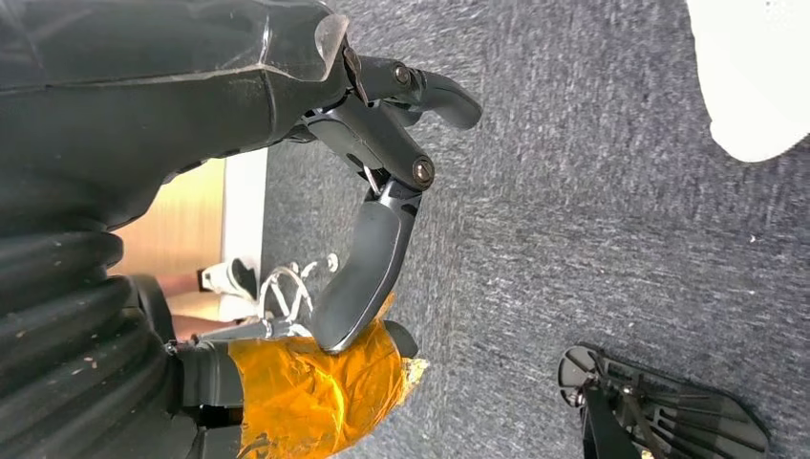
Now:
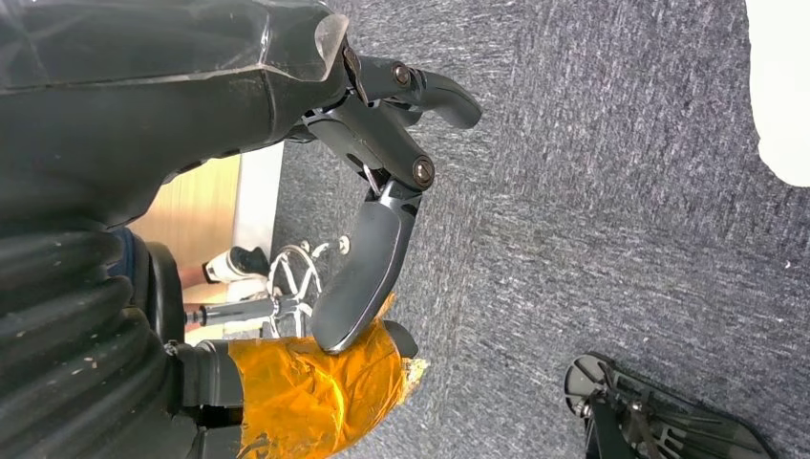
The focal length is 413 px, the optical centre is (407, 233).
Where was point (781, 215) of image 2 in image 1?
[741, 193]
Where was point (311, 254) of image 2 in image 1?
[301, 275]
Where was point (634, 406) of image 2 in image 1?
[625, 390]
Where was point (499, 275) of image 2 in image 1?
[486, 277]
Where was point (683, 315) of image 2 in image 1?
[663, 297]
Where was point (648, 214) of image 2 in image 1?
[620, 204]
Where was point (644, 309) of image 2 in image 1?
[626, 295]
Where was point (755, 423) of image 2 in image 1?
[740, 394]
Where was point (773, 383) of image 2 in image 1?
[752, 354]
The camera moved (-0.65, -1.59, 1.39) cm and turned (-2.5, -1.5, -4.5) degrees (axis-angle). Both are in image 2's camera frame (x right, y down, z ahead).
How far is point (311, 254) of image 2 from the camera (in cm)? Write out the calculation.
In image 1: (301, 275)
Lens distortion: small
Without the rotation = (301, 275) rotated by (2.5, 1.5, 4.5) degrees = (311, 249)
Shift in y = 249 - 254 = -5 px, too small to triangulate
Depth by eye ≈ 113.0 cm
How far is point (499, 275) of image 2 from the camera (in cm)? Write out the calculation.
In image 1: (486, 277)
Lens distortion: small
Without the rotation = (486, 277) rotated by (2.5, 1.5, 4.5) degrees = (494, 266)
Shift in y = 266 - 275 = -9 px, too small to triangulate
Depth by eye ≈ 70.2 cm
